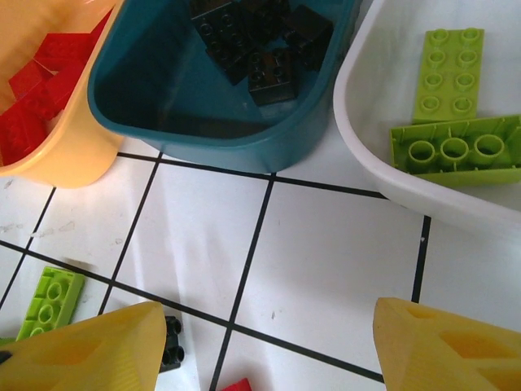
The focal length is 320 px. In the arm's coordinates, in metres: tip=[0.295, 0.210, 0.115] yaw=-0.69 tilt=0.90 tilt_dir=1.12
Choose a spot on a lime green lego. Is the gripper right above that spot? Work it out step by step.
Lime green lego: pixel (448, 90)
Going straight down, the gripper lands at: (320, 325)
Error right in the picture ≈ 0.089 m
Error up in the picture ≈ 0.124 m
Picture right, in the arm's axes = (cos(yaw), sin(yaw)) = (cos(-0.69), sin(-0.69)) = (0.771, -0.637)
Picture up, in the arm's axes = (-sin(yaw), cos(yaw)) = (0.637, 0.771)
Move = error right × picture right + error up × picture up = 0.089 × (0.771, -0.637) + 0.124 × (0.637, 0.771) = (0.148, 0.039) m
New position = tip + move = (0.295, 0.210) + (0.148, 0.039) = (0.443, 0.249) m
Distance to move = √(0.148² + 0.039²) = 0.153 m
Lined up (within 0.02 m)? 0.153 ≥ 0.02, so no
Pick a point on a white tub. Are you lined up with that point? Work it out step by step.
White tub: pixel (375, 87)
Going straight down, the gripper lands at: (320, 325)
Error right in the picture ≈ 0.051 m
Error up in the picture ≈ 0.135 m
Picture right, in the arm's axes = (cos(yaw), sin(yaw)) = (cos(-0.69), sin(-0.69)) = (0.771, -0.637)
Picture up, in the arm's axes = (-sin(yaw), cos(yaw)) = (0.637, 0.771)
Move = error right × picture right + error up × picture up = 0.051 × (0.771, -0.637) + 0.135 × (0.637, 0.771) = (0.125, 0.072) m
New position = tip + move = (0.295, 0.210) + (0.125, 0.072) = (0.420, 0.282) m
Distance to move = √(0.125² + 0.072²) = 0.144 m
Lined up (within 0.02 m)? 0.144 ≥ 0.02, so no
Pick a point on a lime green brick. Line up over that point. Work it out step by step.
Lime green brick: pixel (59, 289)
Going straight down, the gripper lands at: (320, 325)
Error right in the picture ≈ -0.193 m
Error up in the picture ≈ 0.028 m
Picture right, in the arm's axes = (cos(yaw), sin(yaw)) = (cos(-0.69), sin(-0.69)) = (0.771, -0.637)
Picture up, in the arm's axes = (-sin(yaw), cos(yaw)) = (0.637, 0.771)
Move = error right × picture right + error up × picture up = -0.193 × (0.771, -0.637) + 0.028 × (0.637, 0.771) = (-0.131, 0.145) m
New position = tip + move = (0.295, 0.210) + (-0.131, 0.145) = (0.164, 0.355) m
Distance to move = √((-0.131)² + 0.145²) = 0.195 m
Already lined up (within 0.02 m)? 0.195 ≥ 0.02, so no
